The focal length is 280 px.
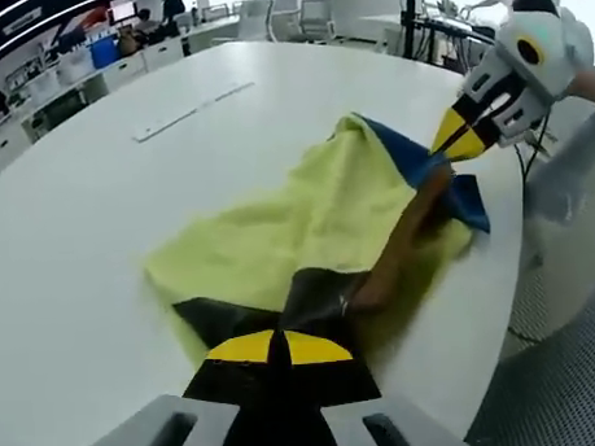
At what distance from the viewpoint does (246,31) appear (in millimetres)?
1893

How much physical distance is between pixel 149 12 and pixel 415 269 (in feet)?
16.550

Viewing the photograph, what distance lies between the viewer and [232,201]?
29.2 centimetres

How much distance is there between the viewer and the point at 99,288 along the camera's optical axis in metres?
0.219

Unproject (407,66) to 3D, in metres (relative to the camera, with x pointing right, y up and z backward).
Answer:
(0.313, 0.425, -0.626)

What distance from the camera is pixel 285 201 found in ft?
0.872

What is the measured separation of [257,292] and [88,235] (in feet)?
0.811

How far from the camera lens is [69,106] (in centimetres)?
199.7

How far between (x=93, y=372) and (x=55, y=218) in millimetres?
279

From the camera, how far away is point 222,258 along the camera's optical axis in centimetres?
21.6

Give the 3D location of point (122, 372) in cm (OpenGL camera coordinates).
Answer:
(-13.8, -12.3, -16.4)

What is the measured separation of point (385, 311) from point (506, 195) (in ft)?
0.769

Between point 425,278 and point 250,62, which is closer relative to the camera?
point 425,278

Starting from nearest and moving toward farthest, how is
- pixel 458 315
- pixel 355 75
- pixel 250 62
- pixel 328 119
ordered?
pixel 458 315, pixel 328 119, pixel 355 75, pixel 250 62

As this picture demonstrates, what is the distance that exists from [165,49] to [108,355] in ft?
8.300

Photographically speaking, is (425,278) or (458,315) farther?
(425,278)

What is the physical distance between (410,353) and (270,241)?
0.144m

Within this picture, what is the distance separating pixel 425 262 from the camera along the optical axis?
214 millimetres

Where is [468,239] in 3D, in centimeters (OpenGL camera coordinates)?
(15.6, -1.6, -21.4)

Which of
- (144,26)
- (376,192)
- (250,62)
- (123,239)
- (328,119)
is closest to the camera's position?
(376,192)

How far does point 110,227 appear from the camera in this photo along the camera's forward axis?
27.8cm

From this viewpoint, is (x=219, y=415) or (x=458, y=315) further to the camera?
(x=458, y=315)

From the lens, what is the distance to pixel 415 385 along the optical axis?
15.5cm
